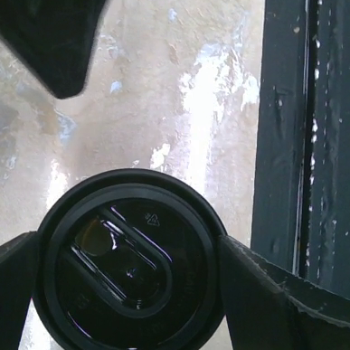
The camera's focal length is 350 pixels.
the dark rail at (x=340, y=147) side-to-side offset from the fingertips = Right 15 cm
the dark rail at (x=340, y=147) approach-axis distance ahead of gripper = 12 cm
